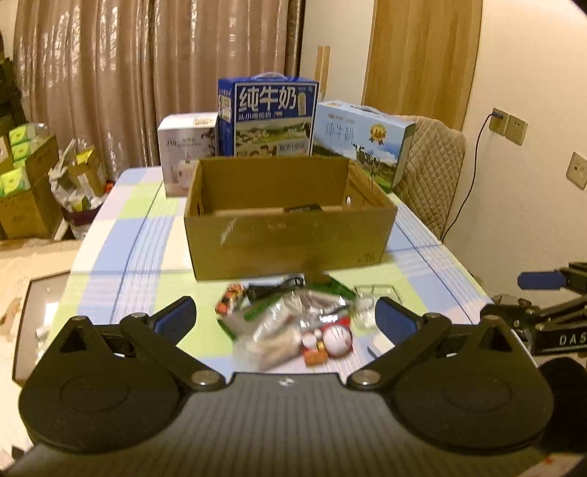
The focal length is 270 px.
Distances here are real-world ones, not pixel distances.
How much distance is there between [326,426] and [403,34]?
994 mm

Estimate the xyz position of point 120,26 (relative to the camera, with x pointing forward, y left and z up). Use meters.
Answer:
(0.988, 0.931, 1.155)

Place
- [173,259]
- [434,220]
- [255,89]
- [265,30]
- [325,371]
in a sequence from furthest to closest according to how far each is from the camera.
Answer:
[265,30] → [434,220] → [255,89] → [173,259] → [325,371]

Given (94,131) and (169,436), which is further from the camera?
(94,131)

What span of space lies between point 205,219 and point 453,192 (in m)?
1.059

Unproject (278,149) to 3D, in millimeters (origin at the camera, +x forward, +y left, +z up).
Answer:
(653, 20, 202)

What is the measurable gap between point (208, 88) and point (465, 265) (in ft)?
5.309

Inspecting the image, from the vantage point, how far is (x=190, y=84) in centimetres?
133.1

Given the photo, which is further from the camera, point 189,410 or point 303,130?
point 303,130

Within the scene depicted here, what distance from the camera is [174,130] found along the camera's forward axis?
21.15 inches

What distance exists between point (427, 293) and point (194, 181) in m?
0.464

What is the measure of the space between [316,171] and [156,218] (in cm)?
37.1

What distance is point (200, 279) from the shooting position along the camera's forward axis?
1.422 feet

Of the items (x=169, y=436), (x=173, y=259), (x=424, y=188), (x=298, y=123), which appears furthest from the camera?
(x=424, y=188)

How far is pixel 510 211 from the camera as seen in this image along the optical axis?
0.751m

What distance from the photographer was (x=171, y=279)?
17.08 inches

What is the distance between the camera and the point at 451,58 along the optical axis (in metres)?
0.727

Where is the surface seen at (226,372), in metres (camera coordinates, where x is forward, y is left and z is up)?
(0.312, 0.076, -0.179)

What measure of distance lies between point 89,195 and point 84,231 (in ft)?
0.546

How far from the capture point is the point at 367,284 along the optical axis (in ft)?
1.513

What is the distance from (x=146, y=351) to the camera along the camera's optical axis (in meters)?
0.068

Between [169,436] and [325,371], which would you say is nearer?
[169,436]

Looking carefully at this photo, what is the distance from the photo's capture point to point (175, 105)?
1.392 meters
